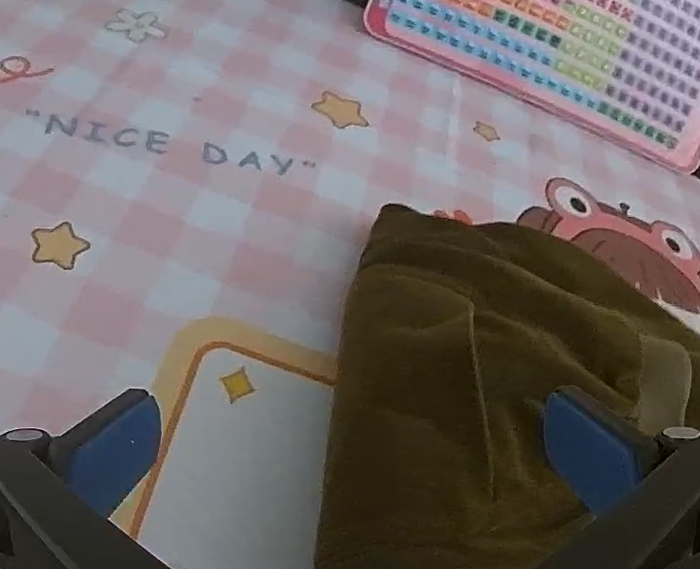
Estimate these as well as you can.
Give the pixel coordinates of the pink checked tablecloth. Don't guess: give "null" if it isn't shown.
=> (x=8, y=189)
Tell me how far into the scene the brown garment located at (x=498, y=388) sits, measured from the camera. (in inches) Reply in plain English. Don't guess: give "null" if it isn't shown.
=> Around 9.1 in.
